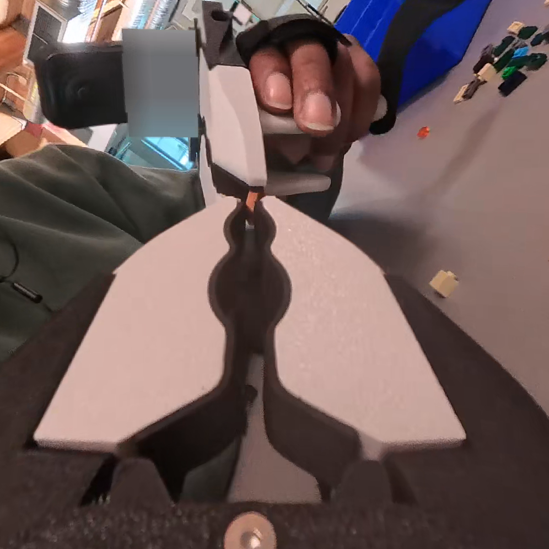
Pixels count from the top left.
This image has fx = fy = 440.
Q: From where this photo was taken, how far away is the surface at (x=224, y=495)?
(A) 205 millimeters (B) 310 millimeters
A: B
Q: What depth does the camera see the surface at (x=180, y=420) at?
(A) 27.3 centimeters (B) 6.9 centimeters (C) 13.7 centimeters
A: B
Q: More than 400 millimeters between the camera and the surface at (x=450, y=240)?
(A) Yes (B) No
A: B
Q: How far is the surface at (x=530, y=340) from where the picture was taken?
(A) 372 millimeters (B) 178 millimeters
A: B
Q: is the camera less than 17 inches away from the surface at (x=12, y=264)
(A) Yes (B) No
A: A
